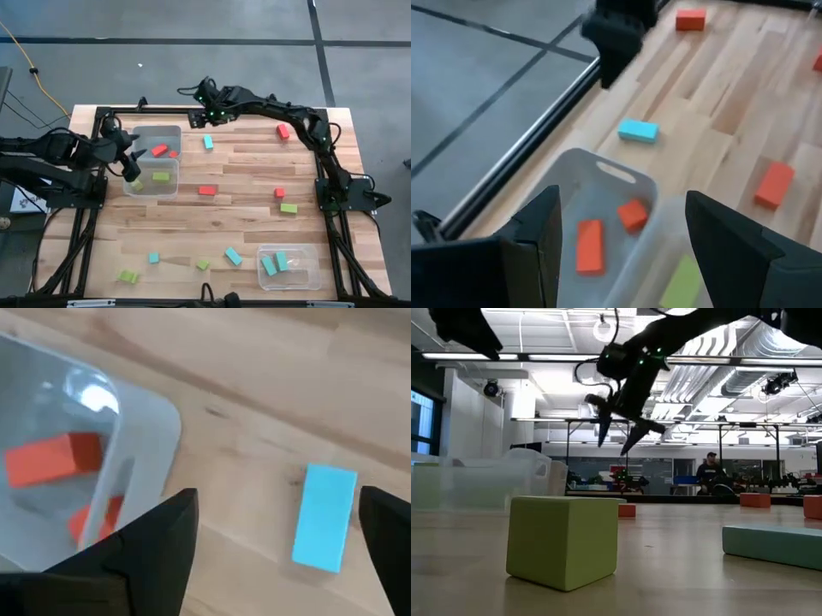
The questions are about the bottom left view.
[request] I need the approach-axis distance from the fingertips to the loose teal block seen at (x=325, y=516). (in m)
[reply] 0.08 metres ahead.
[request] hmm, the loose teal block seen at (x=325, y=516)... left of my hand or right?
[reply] Right, I think.
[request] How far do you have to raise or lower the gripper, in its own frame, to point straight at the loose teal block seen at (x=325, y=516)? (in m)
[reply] Roughly 0.06 metres down.
